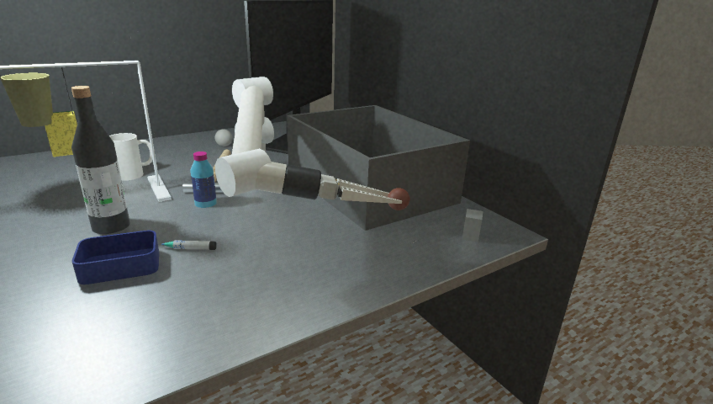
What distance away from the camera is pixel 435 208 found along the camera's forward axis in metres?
1.113

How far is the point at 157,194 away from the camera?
1.110 m

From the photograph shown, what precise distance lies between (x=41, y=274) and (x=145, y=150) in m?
0.698

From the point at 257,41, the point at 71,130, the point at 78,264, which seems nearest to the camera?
the point at 78,264

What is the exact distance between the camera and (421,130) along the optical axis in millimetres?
1219

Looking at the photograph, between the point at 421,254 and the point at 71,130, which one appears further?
the point at 71,130

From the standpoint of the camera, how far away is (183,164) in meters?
1.335

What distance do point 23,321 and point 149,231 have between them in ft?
0.827

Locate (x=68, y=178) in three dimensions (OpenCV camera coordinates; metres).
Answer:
(-0.779, -0.063, 1.208)

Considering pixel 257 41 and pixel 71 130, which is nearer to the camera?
pixel 71 130

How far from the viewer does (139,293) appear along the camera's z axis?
0.776 metres

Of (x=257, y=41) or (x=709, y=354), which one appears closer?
(x=257, y=41)

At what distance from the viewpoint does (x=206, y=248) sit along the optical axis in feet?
2.963

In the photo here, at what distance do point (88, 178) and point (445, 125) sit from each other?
97.5cm

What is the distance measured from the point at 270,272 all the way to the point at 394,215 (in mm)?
335

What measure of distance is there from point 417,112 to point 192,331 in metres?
1.045

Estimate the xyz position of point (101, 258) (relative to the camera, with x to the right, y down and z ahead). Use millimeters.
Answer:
(-493, 110, 862)

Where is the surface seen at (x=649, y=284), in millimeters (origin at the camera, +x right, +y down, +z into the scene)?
(1294, 362, 1973)

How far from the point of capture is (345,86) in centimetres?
182.6

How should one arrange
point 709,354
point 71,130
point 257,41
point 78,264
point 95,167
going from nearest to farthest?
point 78,264 < point 95,167 < point 71,130 < point 257,41 < point 709,354

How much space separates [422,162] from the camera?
3.369 ft

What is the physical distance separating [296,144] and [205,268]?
0.485 m

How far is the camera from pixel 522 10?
1.094 m
